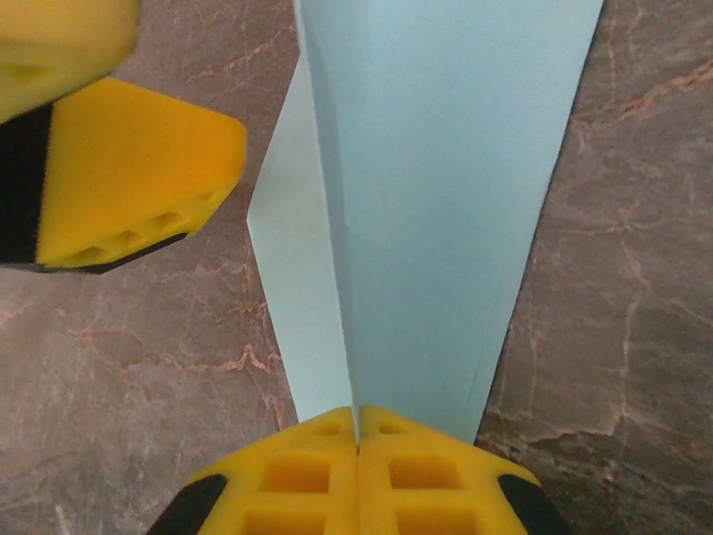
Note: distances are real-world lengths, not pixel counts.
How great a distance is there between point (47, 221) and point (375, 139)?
0.295 ft

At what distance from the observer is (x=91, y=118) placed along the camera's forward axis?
0.12 meters

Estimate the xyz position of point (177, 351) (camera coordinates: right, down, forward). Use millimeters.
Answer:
(-71, 34, 168)

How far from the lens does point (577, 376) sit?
0.279ft

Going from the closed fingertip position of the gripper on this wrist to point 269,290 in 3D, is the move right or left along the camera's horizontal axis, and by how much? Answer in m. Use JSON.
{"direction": "left", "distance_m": 0.030}

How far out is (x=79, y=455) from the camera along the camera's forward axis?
20.1 cm

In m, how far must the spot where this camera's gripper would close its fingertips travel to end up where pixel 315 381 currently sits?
0.03

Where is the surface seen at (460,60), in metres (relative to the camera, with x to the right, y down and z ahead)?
(0.026, -0.053, 0.113)

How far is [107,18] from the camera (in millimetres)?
61

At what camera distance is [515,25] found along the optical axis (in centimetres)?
10.4

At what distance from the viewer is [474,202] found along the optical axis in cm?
10.5

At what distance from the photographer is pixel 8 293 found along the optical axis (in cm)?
30.8

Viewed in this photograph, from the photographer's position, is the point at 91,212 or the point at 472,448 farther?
the point at 91,212

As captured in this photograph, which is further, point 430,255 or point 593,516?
point 430,255

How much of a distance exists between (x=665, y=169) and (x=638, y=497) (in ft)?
0.20

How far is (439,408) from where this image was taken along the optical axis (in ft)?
0.33

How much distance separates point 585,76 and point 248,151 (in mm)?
114

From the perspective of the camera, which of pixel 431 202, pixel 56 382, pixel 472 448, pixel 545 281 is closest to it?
pixel 472 448

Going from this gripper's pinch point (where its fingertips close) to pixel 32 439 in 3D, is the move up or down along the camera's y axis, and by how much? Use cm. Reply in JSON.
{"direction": "down", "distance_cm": 6.1}

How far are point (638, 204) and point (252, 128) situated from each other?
0.13 m

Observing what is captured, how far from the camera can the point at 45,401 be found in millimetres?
236

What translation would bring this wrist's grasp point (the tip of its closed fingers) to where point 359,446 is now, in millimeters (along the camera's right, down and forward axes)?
(-1, -5, -21)

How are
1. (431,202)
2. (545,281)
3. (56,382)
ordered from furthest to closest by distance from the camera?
(56,382), (431,202), (545,281)

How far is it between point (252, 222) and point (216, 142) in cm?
4.7

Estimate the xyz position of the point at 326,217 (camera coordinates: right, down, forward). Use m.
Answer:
(-0.010, -0.014, 0.130)

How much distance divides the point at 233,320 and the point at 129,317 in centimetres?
7.5
